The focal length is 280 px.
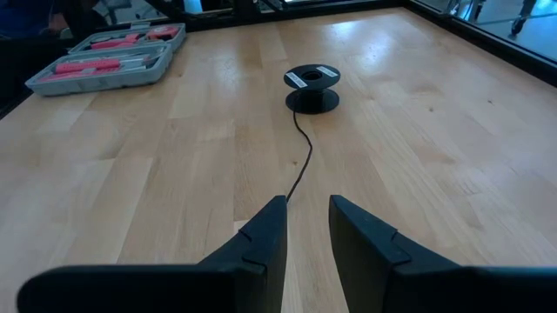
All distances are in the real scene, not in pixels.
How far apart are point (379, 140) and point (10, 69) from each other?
80.5 cm

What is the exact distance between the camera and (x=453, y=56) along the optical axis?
43.3 centimetres

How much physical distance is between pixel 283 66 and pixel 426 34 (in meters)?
0.28

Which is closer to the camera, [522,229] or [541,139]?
[522,229]

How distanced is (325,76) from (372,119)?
0.250 feet

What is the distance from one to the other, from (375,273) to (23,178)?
372mm

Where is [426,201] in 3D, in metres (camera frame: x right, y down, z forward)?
(0.121, 0.036, 0.233)

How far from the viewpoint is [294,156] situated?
289 mm

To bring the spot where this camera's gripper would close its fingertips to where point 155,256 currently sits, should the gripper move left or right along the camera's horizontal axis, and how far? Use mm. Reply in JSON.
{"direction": "left", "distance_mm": 107}

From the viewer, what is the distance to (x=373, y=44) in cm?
49.6

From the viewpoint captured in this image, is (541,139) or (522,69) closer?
(541,139)

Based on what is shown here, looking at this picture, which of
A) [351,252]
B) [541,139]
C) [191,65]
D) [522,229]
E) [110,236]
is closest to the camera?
[351,252]

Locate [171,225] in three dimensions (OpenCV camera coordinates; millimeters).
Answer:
(-92, 57, 235)

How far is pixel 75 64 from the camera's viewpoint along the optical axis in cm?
47.8

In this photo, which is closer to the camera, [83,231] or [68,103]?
[83,231]

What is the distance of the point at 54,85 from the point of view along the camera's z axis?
426 millimetres

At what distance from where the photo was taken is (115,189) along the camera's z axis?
27.1cm

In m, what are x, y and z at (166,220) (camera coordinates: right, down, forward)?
(-0.097, 0.054, 0.239)

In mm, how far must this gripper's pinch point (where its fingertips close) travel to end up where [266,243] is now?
44

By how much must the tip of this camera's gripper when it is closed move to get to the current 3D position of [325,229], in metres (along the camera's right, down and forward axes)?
(0.024, 0.038, 0.111)

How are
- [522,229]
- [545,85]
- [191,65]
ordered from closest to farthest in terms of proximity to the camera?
[522,229] < [545,85] < [191,65]

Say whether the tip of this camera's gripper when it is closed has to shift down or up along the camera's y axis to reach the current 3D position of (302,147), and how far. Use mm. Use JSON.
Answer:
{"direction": "up", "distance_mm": 29}

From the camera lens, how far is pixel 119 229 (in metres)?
0.23

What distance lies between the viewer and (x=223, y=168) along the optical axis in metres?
0.28

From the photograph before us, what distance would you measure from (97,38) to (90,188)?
1.529 feet

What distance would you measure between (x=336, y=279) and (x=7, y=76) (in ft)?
2.63

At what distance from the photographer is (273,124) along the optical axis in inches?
13.14
